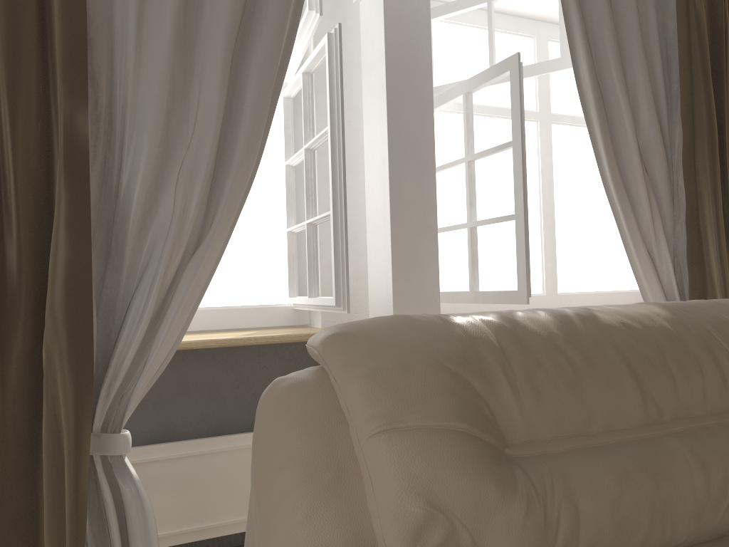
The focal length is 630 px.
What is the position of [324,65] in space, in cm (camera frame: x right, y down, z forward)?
(-17, -85, 259)

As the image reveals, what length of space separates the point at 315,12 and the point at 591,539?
65.5 inches

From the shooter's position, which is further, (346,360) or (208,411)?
(208,411)

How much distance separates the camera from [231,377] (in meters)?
2.39

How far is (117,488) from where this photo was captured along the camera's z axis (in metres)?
1.60

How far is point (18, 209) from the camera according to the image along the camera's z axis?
1.42 metres

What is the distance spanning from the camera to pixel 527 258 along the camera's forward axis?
2.27m

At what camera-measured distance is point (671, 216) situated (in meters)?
2.41

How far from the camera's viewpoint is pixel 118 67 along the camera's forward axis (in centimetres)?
158

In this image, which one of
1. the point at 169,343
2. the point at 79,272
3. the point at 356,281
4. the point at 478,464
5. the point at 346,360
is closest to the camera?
the point at 478,464

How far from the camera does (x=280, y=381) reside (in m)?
1.26

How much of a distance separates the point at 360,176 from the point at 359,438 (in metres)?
1.75

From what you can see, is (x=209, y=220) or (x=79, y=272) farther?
(x=209, y=220)

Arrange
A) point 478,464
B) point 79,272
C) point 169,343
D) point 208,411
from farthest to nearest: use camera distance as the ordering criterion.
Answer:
point 208,411
point 169,343
point 79,272
point 478,464

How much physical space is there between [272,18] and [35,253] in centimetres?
87

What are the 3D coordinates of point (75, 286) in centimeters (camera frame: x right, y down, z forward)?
(-66, 3, 145)

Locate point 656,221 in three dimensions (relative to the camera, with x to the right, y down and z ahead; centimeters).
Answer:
(108, -19, 234)

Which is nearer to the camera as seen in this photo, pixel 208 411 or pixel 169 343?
pixel 169 343

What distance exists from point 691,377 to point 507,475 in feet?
1.81

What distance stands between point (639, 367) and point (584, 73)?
1.33 metres

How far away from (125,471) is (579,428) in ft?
3.55

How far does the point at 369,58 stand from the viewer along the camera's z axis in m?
2.42

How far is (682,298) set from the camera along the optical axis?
2404mm
